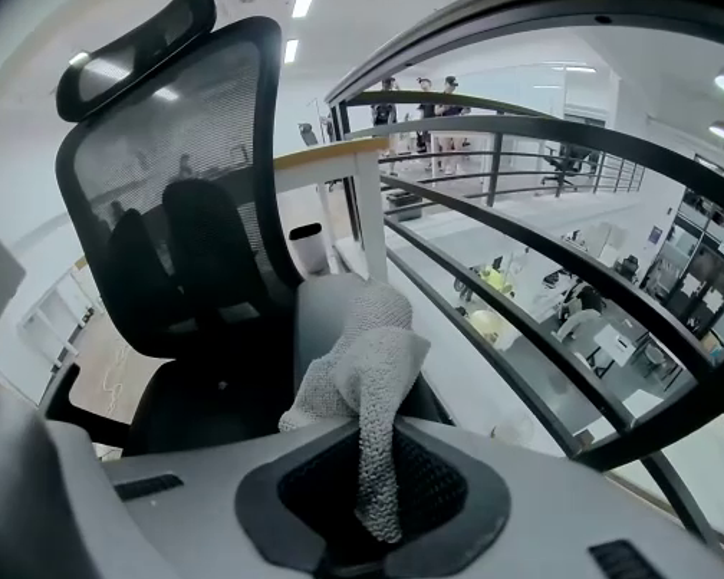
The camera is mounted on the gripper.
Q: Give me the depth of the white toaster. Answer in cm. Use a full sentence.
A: The camera can't see the white toaster from here.
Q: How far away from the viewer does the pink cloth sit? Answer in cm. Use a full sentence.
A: No pink cloth in view, so I can't say.
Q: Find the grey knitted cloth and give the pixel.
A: (365, 357)
